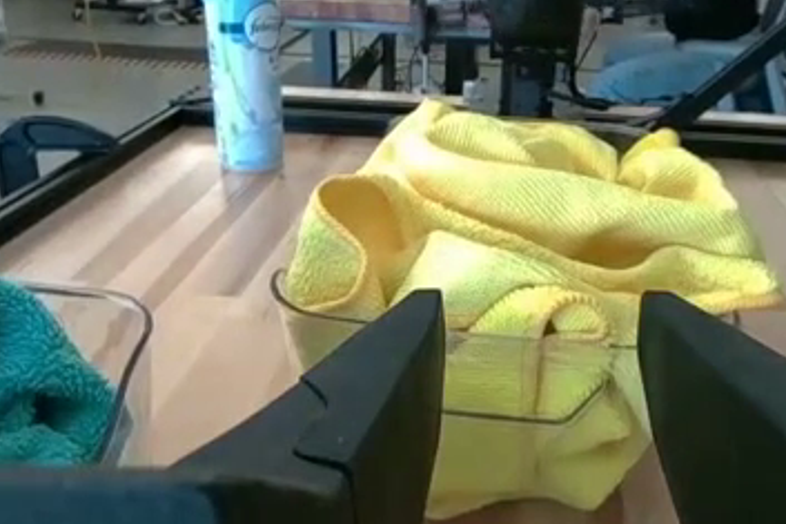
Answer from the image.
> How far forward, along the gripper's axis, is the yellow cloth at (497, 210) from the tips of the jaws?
5.9 inches.
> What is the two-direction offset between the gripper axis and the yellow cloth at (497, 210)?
Left by 0.3 inches, down by 1.5 inches.
